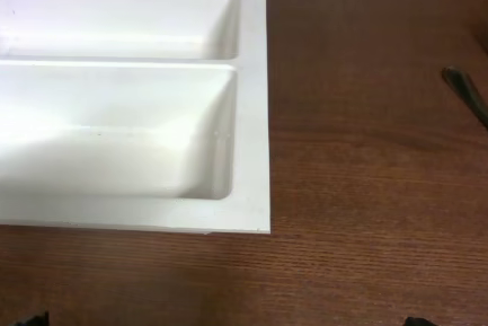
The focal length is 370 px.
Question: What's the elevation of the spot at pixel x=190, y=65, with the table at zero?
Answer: 2.0 inches.

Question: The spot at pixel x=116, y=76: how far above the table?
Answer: 1.7 inches.

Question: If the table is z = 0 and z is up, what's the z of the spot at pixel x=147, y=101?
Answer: 1.0 inches.

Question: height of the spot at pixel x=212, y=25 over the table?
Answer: 0.6 inches.

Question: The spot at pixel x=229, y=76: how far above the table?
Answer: 1.8 inches.

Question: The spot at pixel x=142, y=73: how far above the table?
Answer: 1.8 inches.

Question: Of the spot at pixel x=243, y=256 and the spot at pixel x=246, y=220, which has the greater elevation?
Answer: The spot at pixel x=246, y=220.

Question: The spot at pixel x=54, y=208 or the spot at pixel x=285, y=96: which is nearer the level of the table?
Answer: The spot at pixel x=285, y=96.

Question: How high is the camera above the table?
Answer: 7.4 inches.

